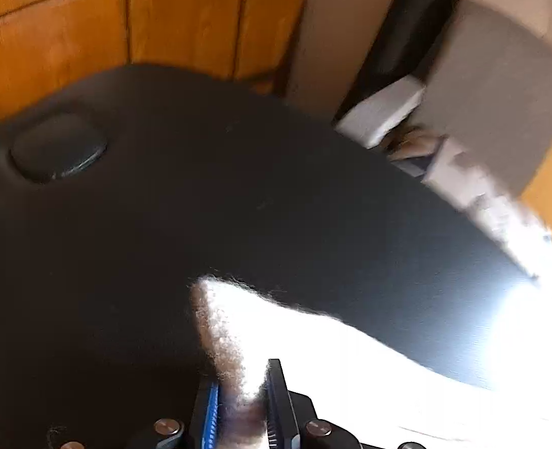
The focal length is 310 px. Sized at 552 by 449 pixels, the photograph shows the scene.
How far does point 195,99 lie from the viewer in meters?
0.411

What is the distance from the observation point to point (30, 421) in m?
0.118

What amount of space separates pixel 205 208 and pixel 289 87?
111.6 cm

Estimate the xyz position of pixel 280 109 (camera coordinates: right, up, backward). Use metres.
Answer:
(0.009, 0.167, -0.429)

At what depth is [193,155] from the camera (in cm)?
31.7

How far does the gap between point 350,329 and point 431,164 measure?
0.502 metres

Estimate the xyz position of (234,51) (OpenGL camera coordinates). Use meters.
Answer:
(-0.108, 0.536, -0.845)

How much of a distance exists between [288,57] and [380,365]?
1.176 metres

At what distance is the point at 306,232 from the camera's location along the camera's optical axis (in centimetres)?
27.1

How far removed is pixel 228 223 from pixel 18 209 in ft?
0.688

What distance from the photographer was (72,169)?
0.275 m

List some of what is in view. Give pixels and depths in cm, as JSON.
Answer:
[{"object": "shallow oval dimple", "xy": [58, 146], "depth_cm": 29.9}]

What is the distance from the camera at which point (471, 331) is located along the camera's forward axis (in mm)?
239

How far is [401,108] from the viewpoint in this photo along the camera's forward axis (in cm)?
62.4

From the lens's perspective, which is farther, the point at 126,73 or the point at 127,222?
the point at 126,73

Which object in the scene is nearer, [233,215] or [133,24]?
[233,215]

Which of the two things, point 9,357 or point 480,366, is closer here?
point 9,357

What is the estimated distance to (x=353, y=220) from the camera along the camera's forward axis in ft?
0.970
